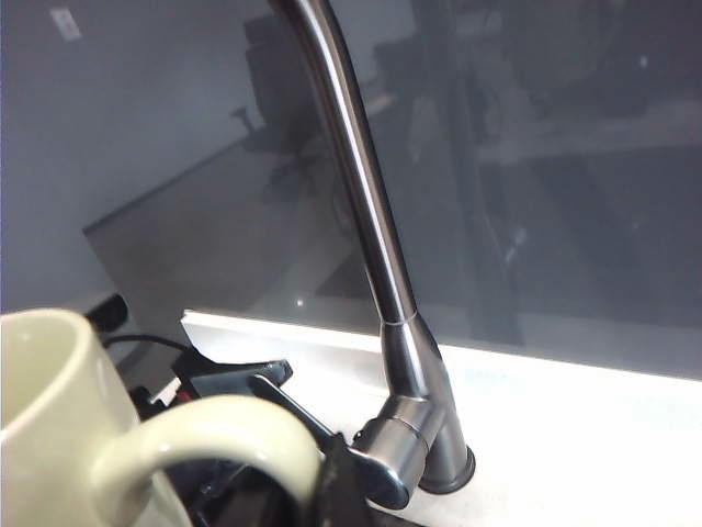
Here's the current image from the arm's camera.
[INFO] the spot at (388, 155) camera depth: 13.5 inches
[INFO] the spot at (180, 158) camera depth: 17.5 inches
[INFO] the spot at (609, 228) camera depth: 11.8 inches
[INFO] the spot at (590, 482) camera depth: 13.2 inches
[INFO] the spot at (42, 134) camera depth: 20.8 inches
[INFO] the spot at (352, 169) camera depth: 10.7 inches
